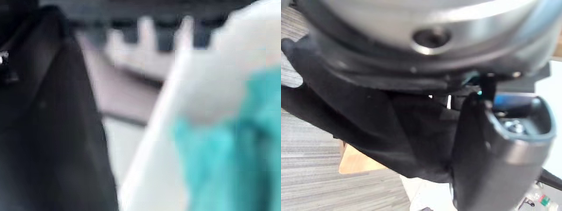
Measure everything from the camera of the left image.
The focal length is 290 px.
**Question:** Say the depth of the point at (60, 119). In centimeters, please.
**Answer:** It's roughly 6.4 centimeters from the lens.

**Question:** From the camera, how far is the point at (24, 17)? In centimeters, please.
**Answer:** The depth is 5.9 centimeters.

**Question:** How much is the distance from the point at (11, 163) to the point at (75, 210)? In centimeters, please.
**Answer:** I'd say 2.4 centimeters.

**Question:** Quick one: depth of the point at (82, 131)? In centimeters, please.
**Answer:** It's roughly 7.4 centimeters from the lens.

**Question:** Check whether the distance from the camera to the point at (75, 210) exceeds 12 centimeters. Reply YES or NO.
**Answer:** NO

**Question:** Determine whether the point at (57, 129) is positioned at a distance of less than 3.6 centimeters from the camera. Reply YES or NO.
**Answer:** NO

